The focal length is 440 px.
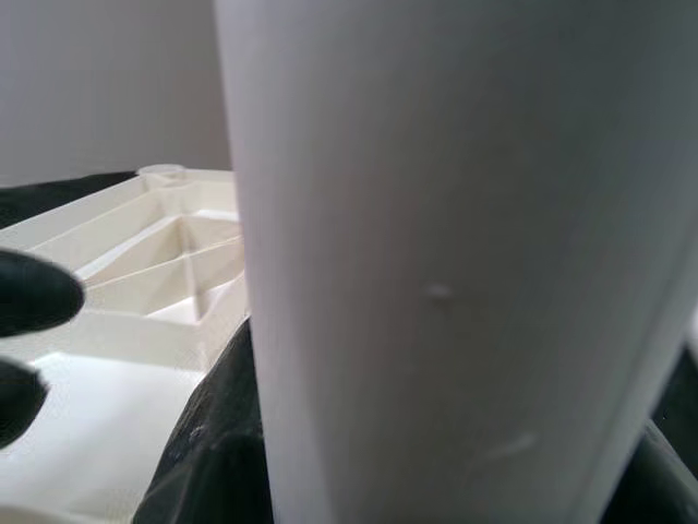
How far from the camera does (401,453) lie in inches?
2.23

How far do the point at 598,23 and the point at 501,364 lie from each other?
1.33 inches

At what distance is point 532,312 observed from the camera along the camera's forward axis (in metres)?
0.046

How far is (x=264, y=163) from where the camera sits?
0.046 m

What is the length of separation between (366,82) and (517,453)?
4.8 centimetres

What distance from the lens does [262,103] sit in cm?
4.4

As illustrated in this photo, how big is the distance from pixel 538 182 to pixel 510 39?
0.013 m

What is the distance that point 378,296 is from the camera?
0.047 meters

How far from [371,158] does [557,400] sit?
36 mm

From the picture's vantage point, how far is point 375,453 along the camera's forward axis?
58 mm

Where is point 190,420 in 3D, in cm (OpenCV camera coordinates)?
(-2.4, 2.5, 6.6)

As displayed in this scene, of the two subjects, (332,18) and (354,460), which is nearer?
(332,18)

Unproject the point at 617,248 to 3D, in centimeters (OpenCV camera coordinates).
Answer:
(2.6, -0.1, 4.3)

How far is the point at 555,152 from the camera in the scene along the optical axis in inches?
1.64

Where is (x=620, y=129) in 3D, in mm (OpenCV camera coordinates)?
(25, -12, 40)

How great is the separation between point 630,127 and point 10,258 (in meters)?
0.129

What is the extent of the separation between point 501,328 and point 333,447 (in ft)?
0.093

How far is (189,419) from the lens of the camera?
6.7cm

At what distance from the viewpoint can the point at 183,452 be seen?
63mm
